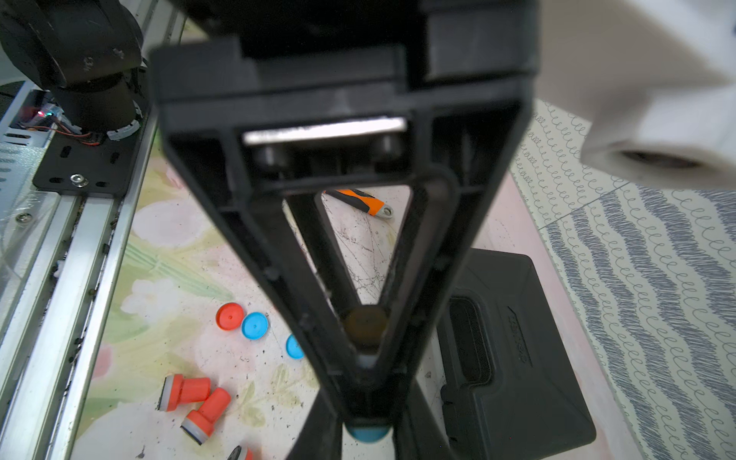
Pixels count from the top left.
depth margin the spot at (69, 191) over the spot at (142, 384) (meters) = 0.036
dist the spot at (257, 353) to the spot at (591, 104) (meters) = 0.312
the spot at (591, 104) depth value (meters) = 0.075
